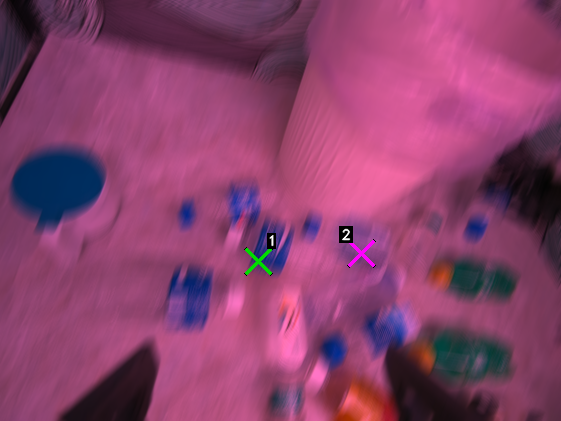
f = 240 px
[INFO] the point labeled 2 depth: 386 mm.
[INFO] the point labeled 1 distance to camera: 332 mm.
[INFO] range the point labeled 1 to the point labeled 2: 170 mm.
